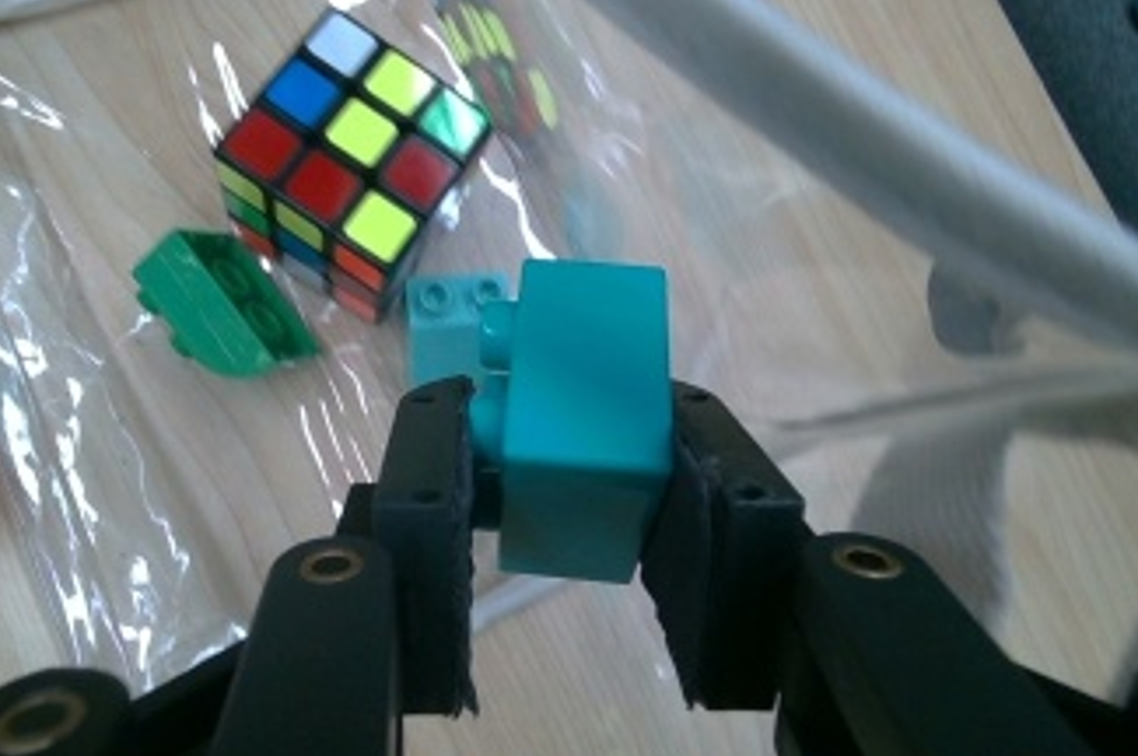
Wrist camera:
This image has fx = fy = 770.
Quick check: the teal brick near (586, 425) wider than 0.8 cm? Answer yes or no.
yes
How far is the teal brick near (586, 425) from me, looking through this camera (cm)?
Looking through the camera, the teal brick near (586, 425) is about 9.2 cm away.
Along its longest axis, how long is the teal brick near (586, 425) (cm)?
At full length, the teal brick near (586, 425) measures close to 4.6 cm.
